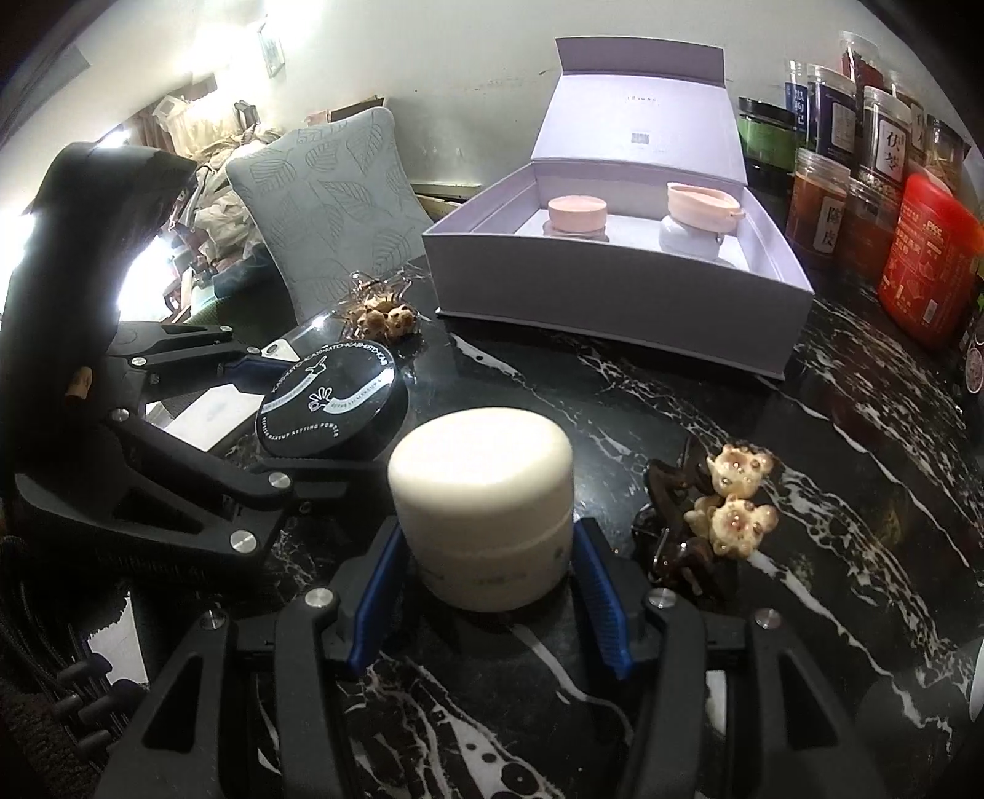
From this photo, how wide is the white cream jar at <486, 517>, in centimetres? 5.0
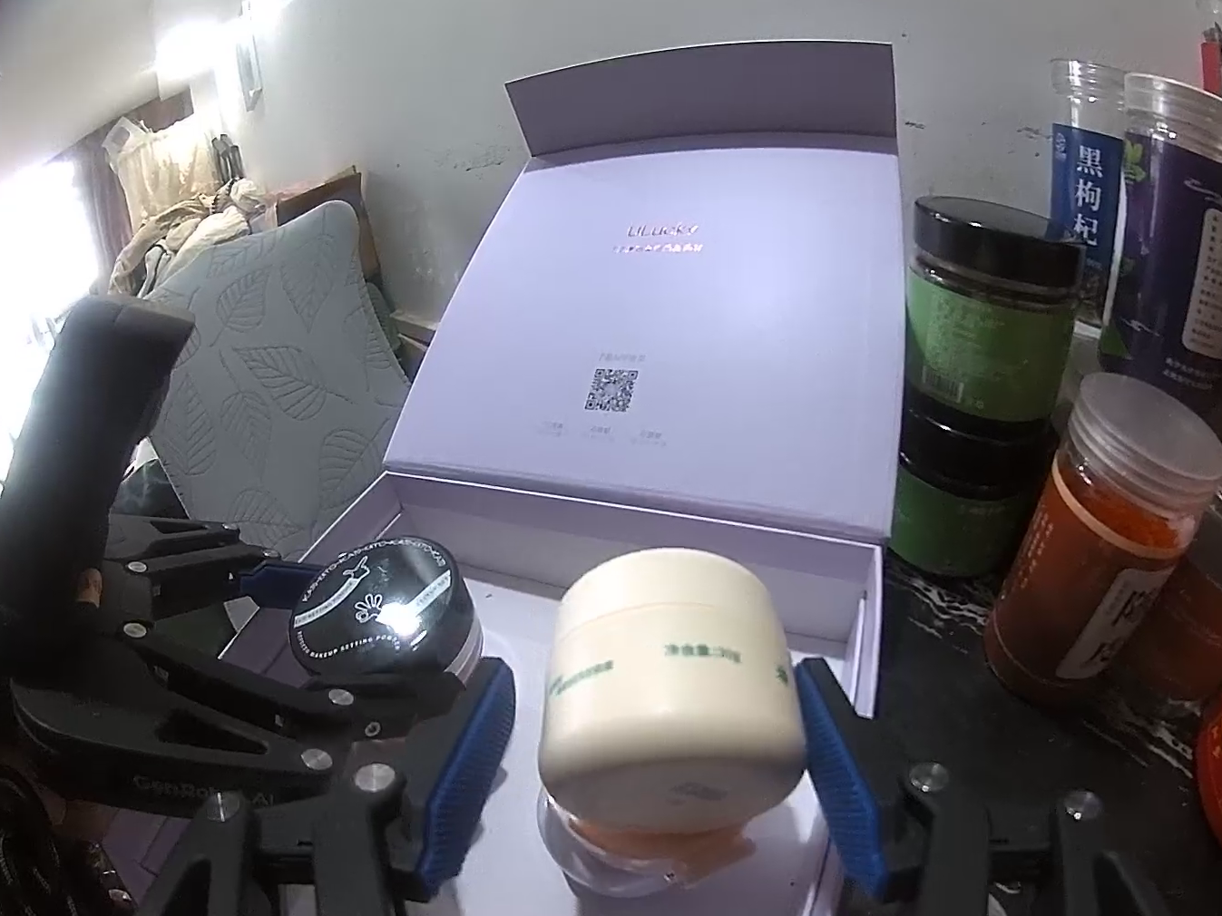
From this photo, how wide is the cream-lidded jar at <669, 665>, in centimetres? 4.5
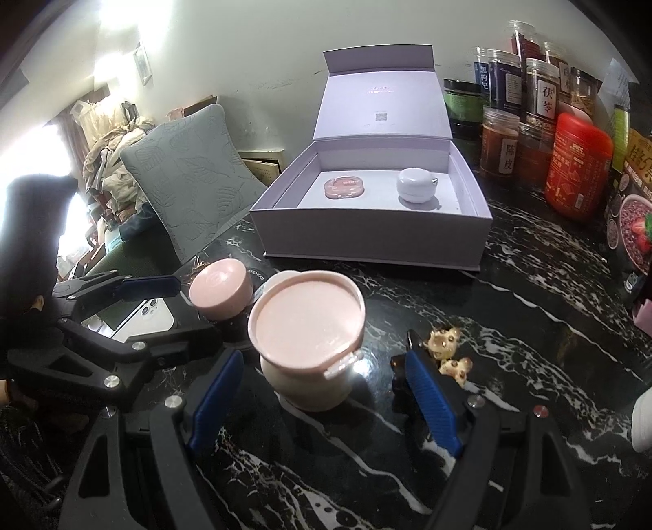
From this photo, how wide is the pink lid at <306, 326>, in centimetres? 5.8
